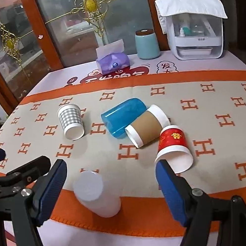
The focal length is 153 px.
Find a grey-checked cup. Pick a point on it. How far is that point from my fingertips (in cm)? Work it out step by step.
Where the fingertips would meet: at (112, 162), depth ≈ 12.9 cm
Grey-checked cup: at (70, 121), depth ≈ 38.2 cm
Ahead = object depth − fingertip depth = 38.2 − 12.9 = 25.3 cm
Right of the fingertips ≈ -10.4 cm
Down from the fingertips ≈ -3.4 cm
Distance = √(ahead² + right² + down²) = √(25.3² + (-10.4)² + (-3.4)²) = 27.6 cm
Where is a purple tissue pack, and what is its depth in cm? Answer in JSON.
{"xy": [113, 63], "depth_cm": 62.7}
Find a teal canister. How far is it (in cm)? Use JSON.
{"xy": [147, 45], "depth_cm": 61.3}
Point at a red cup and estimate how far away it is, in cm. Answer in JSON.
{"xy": [173, 147], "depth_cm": 23.9}
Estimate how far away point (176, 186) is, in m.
0.083
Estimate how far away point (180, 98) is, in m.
0.418
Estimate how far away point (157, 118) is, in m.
0.305
